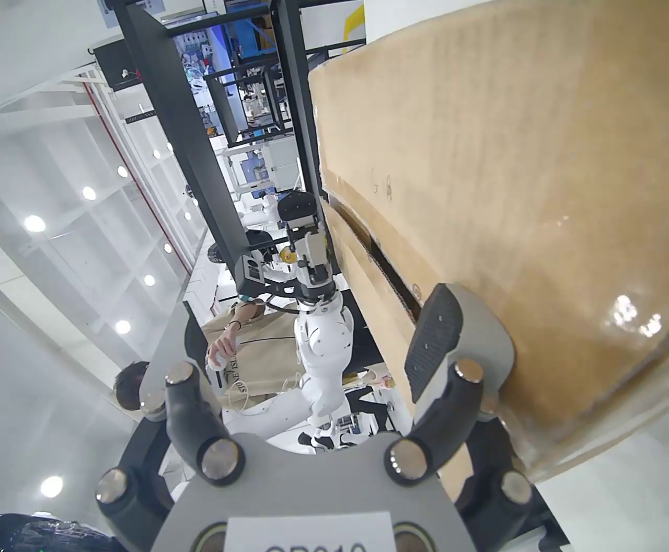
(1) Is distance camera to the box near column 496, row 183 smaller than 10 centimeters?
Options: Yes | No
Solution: Yes
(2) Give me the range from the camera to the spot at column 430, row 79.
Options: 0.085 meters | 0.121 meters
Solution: 0.085 meters
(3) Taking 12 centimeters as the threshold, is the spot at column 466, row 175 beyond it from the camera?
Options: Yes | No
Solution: No
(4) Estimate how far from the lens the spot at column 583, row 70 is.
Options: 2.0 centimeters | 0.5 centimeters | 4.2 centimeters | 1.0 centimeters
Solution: 4.2 centimeters
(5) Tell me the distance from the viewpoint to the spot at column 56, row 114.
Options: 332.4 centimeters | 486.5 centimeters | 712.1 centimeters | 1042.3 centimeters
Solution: 332.4 centimeters
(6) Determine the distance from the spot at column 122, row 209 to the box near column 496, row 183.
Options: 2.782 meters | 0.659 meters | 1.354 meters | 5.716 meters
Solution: 5.716 meters
